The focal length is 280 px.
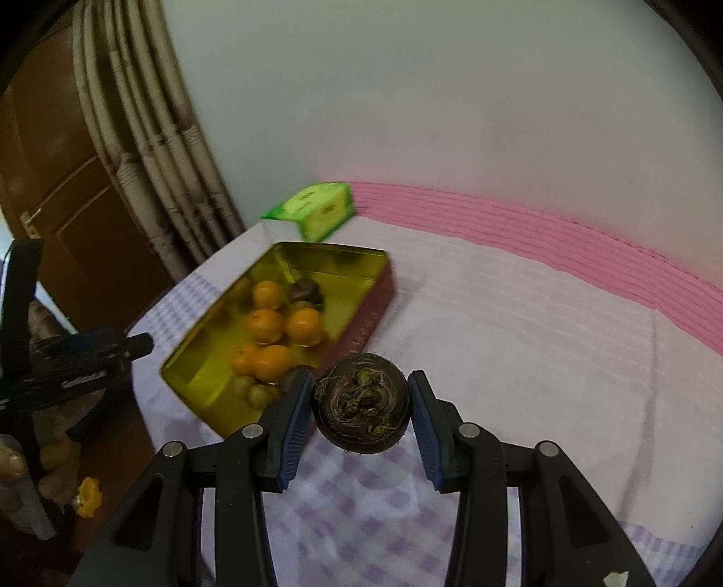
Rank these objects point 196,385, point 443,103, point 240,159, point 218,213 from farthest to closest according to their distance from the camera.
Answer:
1. point 218,213
2. point 240,159
3. point 443,103
4. point 196,385

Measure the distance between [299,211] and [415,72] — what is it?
1.034 feet

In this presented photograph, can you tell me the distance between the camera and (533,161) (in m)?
0.33

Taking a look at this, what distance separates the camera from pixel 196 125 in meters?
0.83

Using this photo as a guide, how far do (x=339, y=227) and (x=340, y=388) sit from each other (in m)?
0.39

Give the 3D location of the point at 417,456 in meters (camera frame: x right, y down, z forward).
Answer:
(0.041, 0.105, 0.175)

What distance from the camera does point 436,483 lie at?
66mm

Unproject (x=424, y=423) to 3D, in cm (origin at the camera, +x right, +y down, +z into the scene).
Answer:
(2.2, 3.9, 8.8)

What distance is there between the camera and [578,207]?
0.32 m

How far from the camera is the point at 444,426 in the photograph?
0.08 m

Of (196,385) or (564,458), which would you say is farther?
(196,385)

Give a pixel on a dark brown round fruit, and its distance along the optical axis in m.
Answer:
(364, 402), 0.101 m

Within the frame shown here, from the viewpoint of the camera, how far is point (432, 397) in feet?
0.31

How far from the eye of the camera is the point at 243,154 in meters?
0.81

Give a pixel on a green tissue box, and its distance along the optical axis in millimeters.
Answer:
[316, 210], 405 millimeters

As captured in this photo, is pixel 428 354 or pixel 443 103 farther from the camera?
pixel 443 103

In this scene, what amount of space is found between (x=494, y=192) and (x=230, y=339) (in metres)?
0.47

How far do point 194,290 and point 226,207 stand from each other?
2.714 feet

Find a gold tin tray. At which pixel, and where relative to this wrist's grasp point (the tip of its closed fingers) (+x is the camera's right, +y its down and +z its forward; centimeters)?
[204, 325], offset (-18.3, -1.6, 16.1)

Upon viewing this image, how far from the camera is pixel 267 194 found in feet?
2.93
